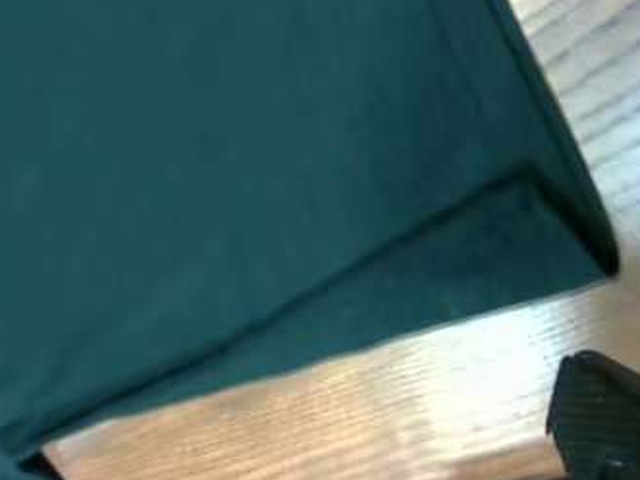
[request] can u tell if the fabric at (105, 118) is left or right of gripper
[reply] Left
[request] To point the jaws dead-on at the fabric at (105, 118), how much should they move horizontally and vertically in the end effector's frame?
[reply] Left by 7.4 centimetres, down by 3.6 centimetres
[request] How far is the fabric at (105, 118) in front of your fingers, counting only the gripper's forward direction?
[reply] 20.1 centimetres
